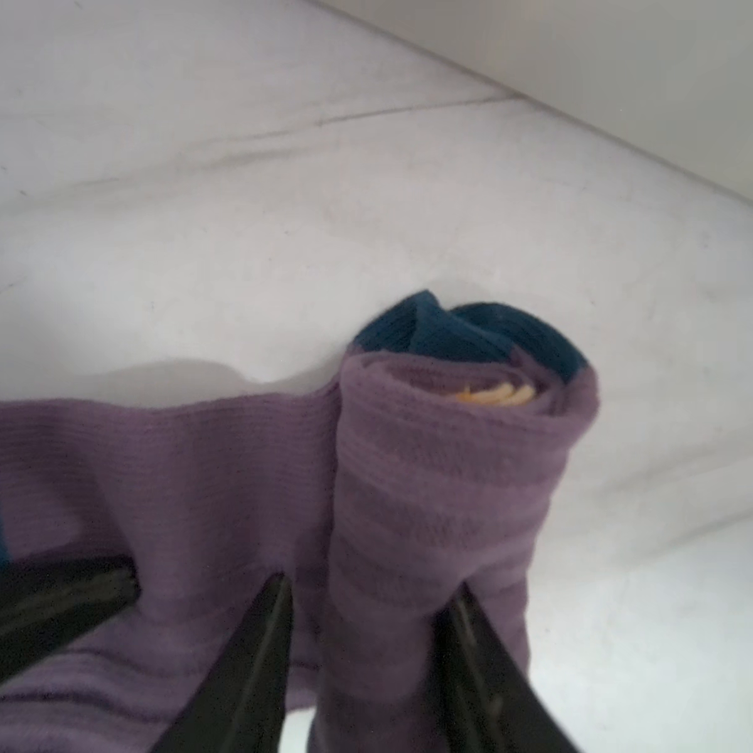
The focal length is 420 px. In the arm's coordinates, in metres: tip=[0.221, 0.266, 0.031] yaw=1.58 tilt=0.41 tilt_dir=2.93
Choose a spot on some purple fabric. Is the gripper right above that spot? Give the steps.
Purple fabric: pixel (373, 487)
Going straight down, the gripper lands at: (357, 598)
Gap right in the image ≈ 0.001 m
Gap up in the image ≈ 0.028 m
Image right, in the arm's axes = (cos(yaw), sin(yaw)) = (cos(1.58), sin(1.58)) = (-0.009, 1.000)
Image up, in the arm's axes = (-sin(yaw), cos(yaw)) = (-1.000, -0.009)
Move = gap right · image right + gap up · image up = 0.001 · (-0.009, 1.000) + 0.028 · (-1.000, -0.009) = (-0.028, 0.001) m
New position = tip + move = (0.221, 0.266) + (-0.028, 0.001) = (0.193, 0.267) m
Distance to move = √((-0.028)² + 0.001²) = 0.028 m
Lined up (within 0.02 m)? 0.028 ≥ 0.02, so no
